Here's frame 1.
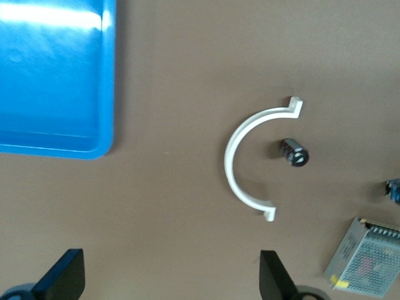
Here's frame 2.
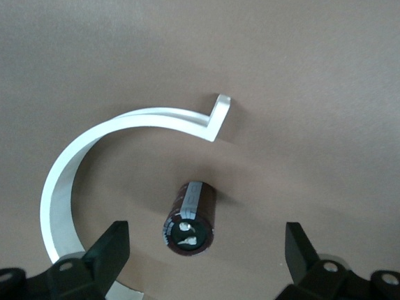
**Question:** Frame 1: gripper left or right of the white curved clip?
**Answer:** left

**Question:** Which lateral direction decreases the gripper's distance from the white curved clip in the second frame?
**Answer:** left

